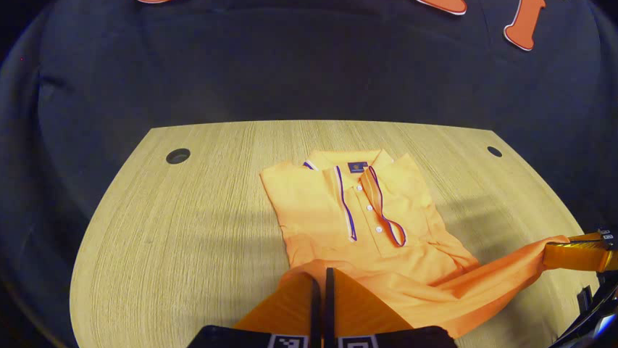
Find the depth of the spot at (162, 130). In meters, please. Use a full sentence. The spot at (162, 130) is at a depth of 0.544 meters.
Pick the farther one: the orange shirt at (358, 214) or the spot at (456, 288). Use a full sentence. Given the orange shirt at (358, 214) and the spot at (456, 288), the farther one from the lens is the orange shirt at (358, 214).
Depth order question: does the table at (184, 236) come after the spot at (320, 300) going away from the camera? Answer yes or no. Yes.
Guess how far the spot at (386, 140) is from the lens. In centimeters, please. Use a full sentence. Relative to the camera, the spot at (386, 140) sits at a depth of 53.5 centimeters.
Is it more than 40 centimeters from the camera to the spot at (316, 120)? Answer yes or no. Yes.
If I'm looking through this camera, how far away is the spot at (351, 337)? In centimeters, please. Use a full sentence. The distance between the lens and the spot at (351, 337) is 6.4 centimeters.
